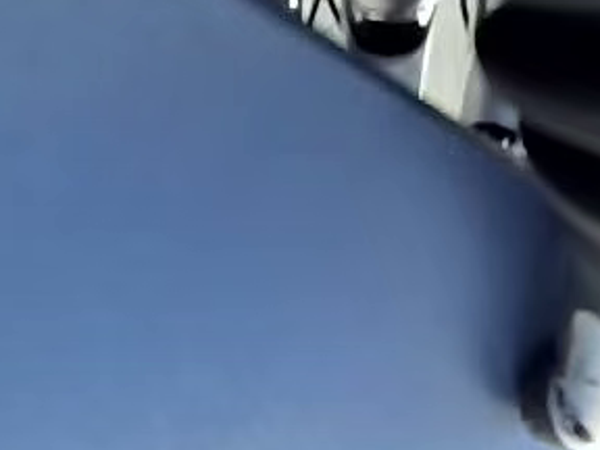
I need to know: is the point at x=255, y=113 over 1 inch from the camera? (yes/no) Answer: Yes
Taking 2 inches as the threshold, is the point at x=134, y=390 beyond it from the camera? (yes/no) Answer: Yes
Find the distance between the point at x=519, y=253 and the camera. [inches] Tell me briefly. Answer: 3.3 inches.
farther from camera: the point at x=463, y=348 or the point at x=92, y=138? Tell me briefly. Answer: The point at x=463, y=348 is more distant.
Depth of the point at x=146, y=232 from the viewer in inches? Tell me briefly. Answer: 2.7 inches, roughly.
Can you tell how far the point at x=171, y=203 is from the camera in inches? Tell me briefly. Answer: About 2.7 inches from the camera.
